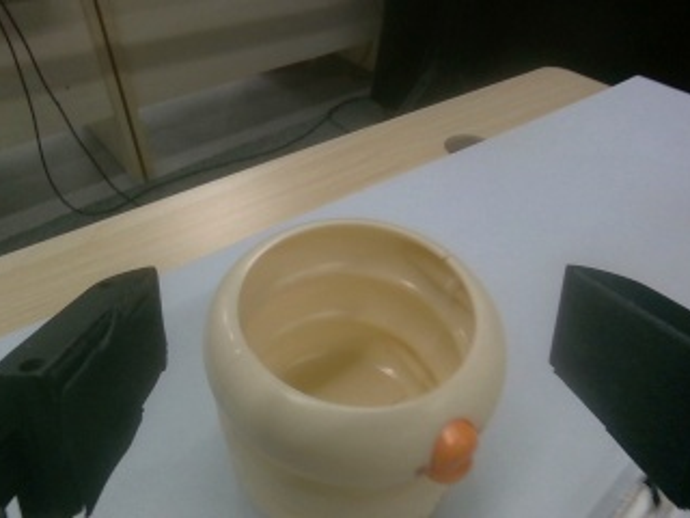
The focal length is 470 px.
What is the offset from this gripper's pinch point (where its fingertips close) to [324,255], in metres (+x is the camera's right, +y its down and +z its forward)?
(-0.010, -0.009, 0.076)

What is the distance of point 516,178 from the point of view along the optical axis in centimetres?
38.9

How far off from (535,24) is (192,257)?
1.159m

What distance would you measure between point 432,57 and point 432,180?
1222mm

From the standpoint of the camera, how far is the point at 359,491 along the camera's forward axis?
5.36 inches

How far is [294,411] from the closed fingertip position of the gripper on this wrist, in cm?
4.1

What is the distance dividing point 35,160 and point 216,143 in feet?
2.038

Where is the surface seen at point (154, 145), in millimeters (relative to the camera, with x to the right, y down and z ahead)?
(-692, -410, 1647)

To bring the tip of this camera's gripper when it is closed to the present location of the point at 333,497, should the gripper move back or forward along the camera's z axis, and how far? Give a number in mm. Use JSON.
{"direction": "forward", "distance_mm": 28}

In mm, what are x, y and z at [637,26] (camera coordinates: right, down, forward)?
(569, -453, 950)

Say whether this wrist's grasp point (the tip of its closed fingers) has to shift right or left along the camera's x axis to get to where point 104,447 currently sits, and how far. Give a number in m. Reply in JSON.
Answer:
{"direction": "left", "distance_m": 0.038}

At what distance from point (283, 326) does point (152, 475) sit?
0.089 m

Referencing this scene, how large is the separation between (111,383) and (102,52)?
139.4 cm

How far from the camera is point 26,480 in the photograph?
0.059 m

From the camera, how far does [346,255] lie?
191 millimetres

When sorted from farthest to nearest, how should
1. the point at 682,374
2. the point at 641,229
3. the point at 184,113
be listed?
1. the point at 184,113
2. the point at 641,229
3. the point at 682,374

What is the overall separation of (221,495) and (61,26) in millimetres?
1299

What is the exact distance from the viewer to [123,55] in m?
1.237

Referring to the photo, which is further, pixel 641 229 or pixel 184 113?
pixel 184 113

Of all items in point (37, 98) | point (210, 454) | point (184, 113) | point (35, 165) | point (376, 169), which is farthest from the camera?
point (184, 113)

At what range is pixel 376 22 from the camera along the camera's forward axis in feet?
5.781

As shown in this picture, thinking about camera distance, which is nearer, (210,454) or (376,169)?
(210,454)

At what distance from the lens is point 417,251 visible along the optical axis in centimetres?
18.3

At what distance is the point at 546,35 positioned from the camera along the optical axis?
1152 millimetres

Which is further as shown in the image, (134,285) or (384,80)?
(384,80)

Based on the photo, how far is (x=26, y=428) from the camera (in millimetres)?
58

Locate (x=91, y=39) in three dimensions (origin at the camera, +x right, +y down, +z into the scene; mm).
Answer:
(-656, -567, 1162)
